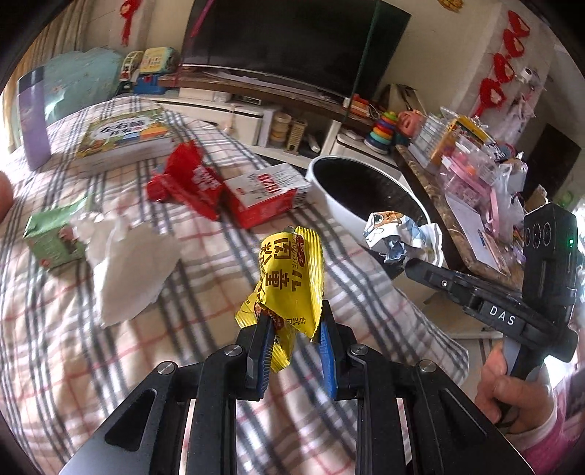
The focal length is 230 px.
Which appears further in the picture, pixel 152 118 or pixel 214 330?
pixel 152 118

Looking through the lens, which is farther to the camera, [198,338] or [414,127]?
[414,127]

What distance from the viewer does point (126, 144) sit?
226 millimetres

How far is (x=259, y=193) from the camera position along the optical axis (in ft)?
0.73

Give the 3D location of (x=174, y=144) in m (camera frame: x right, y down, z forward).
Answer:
(-0.191, -0.168, 0.293)

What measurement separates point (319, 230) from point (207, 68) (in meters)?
1.46

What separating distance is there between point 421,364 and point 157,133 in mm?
392

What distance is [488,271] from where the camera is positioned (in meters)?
0.41

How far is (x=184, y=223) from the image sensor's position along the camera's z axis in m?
0.20

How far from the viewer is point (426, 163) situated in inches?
27.82

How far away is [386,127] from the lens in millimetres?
1005

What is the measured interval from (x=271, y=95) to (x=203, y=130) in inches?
32.75

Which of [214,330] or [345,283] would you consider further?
[345,283]

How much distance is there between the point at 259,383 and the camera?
67 millimetres

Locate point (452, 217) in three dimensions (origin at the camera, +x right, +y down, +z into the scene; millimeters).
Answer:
(437, -90, 518)

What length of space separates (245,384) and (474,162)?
80.4 cm

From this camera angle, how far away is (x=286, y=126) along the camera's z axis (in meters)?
1.10

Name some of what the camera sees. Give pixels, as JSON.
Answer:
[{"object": "green carton", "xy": [55, 234]}, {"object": "checked bedcover", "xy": [110, 365]}]
